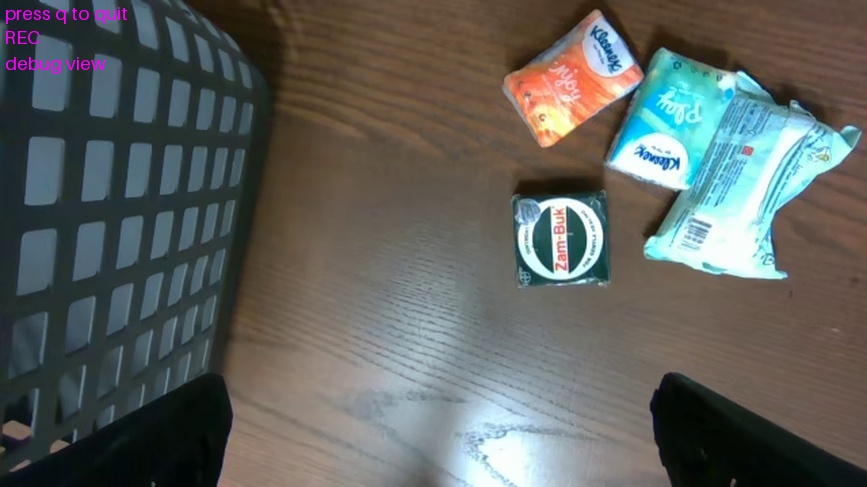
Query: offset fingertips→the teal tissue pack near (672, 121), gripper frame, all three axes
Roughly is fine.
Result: 144 millimeters right, 22 millimeters up and 203 millimeters forward to reach the teal tissue pack near (672, 121).
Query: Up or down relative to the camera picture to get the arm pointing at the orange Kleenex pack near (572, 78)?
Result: Up, in the image.
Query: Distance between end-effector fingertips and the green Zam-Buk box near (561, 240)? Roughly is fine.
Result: Something like 219 millimeters.
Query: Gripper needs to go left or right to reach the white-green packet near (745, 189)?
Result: Confirmed: right.
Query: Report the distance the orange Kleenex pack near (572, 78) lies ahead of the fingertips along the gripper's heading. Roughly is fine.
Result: 216 millimeters.
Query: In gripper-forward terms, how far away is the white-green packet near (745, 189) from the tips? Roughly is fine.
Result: 177 millimeters along the approach axis.
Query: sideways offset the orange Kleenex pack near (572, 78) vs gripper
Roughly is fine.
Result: Should be 83 millimeters right.
